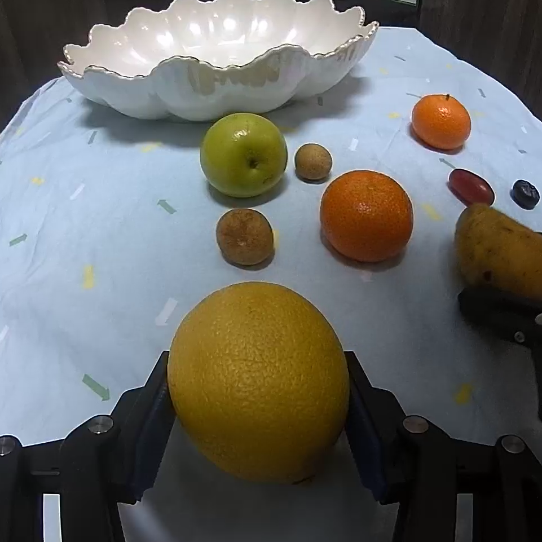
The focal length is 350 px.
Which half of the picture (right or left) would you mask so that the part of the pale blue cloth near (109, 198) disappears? left
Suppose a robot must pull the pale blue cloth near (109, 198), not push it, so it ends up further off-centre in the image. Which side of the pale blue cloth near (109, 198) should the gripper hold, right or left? left
